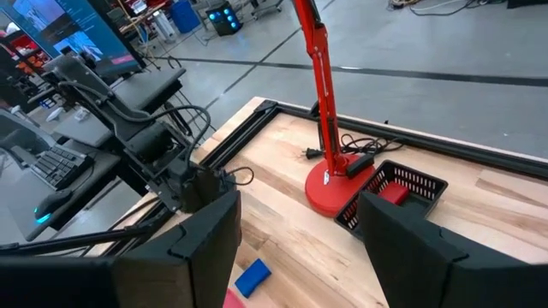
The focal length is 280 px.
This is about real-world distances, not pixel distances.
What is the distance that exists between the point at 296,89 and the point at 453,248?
276.9 cm

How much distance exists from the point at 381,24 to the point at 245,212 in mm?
3067

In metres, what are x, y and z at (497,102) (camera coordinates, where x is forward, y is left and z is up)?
(1.643, -1.329, 0.319)

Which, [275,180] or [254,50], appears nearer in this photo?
[275,180]

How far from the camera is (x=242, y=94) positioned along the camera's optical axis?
316.5cm

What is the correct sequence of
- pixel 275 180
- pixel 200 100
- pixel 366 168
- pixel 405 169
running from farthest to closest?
pixel 200 100
pixel 275 180
pixel 366 168
pixel 405 169

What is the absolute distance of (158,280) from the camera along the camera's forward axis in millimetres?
47

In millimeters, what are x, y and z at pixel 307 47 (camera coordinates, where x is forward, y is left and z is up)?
(428, -51, 167)

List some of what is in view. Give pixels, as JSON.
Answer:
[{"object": "black mesh basket", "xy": [393, 192]}]

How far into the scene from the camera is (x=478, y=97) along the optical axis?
1.731 m

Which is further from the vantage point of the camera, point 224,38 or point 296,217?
point 224,38

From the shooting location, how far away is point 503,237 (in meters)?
0.395

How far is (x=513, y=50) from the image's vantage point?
189.4 cm

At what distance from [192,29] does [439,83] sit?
572.1 cm

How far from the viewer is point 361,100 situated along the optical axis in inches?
86.30

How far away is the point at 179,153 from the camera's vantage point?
1.485 feet

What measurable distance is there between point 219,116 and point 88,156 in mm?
2048

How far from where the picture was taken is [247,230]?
23.50 inches
